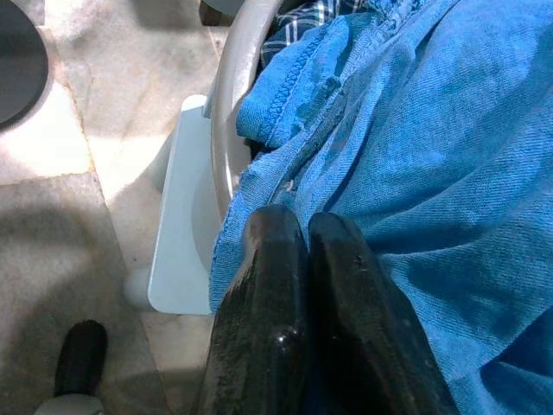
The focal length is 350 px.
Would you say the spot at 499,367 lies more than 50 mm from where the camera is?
yep
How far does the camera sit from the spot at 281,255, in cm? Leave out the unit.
7.1
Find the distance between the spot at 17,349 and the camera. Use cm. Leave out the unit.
56.4
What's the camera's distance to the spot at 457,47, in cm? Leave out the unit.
11.5
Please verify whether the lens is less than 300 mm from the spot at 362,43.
yep
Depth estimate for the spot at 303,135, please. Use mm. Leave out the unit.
134
